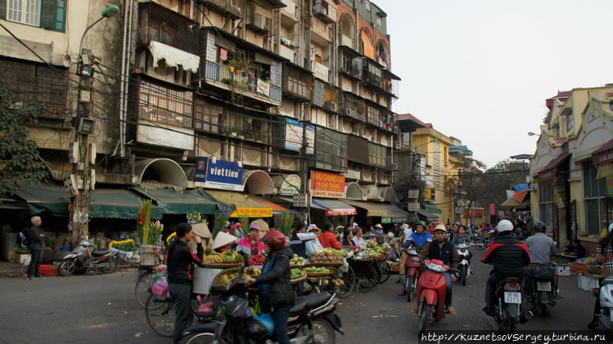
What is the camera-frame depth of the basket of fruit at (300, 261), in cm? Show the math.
Edges: (289, 262), (308, 262)
True size across the view ≈ 35.4 cm
Size in the image = 308 − 289 = 19 px
Focal length ≈ 430 px
Depth = focal length × true size / size in the image = 430 × 35.4 / 19 = 801.2 cm
